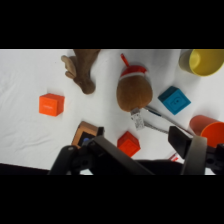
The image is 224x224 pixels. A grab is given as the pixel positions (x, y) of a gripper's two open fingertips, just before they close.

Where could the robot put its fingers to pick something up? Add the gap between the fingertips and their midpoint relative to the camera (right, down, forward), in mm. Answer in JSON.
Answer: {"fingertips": [[171, 114], [175, 85]], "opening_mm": 89, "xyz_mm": [181, -39, 359]}

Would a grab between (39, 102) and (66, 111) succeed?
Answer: Yes

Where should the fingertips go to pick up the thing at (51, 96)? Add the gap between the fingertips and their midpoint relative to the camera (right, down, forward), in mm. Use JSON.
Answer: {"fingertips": [[57, 94], [61, 115]], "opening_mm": 72, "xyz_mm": [-172, -27, 392]}

